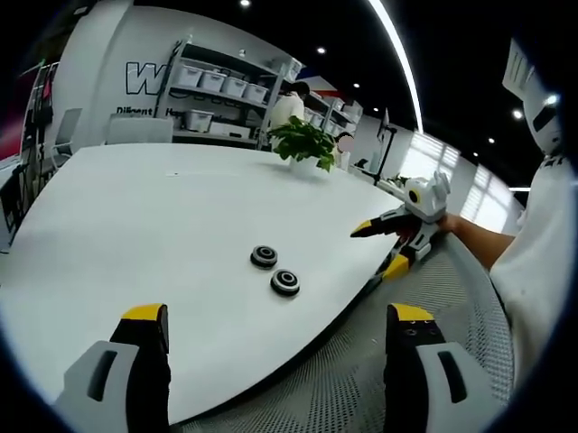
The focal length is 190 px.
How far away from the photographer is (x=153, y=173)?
49.4cm

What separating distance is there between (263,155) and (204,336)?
128.5 cm

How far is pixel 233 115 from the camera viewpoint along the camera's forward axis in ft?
8.77

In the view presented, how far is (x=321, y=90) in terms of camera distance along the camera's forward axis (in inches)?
142.42

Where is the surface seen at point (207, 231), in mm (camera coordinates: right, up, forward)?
(-143, -21, 339)

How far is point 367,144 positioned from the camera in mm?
5229

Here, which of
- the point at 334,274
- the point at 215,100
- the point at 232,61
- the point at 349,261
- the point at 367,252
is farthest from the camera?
the point at 215,100

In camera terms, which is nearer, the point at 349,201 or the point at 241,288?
the point at 241,288

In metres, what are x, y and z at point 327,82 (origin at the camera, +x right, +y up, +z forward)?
(1.026, 3.237, 3.548)

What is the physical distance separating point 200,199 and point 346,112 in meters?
4.71

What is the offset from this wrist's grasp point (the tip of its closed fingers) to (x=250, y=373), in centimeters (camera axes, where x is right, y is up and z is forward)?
(-3.7, -9.7, 3.1)

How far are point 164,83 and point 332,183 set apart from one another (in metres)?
2.39

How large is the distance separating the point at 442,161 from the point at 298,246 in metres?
6.11

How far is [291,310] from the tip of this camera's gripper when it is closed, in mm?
141

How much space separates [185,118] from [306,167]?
2085mm

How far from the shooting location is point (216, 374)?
5.23 inches

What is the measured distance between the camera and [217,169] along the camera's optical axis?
704 millimetres

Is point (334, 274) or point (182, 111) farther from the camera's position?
point (182, 111)

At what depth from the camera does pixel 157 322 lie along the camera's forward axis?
0.233 ft

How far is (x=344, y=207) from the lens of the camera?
0.74 metres

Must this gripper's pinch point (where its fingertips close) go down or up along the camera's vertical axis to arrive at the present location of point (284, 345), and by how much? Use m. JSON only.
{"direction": "down", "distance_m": 0.088}

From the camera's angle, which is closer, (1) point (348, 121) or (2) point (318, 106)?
(2) point (318, 106)

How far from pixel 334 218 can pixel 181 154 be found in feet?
2.41

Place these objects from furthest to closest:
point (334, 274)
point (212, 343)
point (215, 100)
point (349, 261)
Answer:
point (215, 100) → point (349, 261) → point (334, 274) → point (212, 343)

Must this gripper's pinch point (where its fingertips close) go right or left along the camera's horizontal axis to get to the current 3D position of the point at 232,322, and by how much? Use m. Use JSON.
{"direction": "left", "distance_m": 0.064}

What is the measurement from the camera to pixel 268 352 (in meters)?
0.18

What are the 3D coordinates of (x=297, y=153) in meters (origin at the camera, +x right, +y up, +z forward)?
(0.071, 0.340, 0.934)
